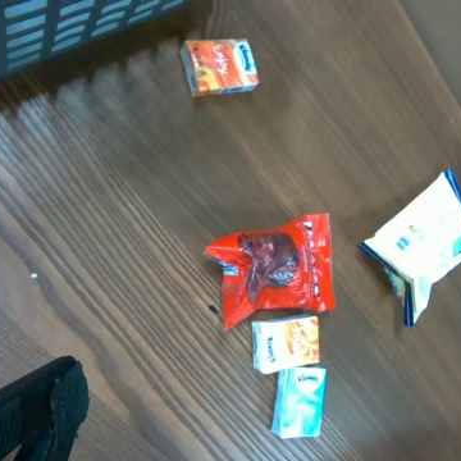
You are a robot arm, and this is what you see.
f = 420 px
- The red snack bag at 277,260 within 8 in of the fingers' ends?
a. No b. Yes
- a
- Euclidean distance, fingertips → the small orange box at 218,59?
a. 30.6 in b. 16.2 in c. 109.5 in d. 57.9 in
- b
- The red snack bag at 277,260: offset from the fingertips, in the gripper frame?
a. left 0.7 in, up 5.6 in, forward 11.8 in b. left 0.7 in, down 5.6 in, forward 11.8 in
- b
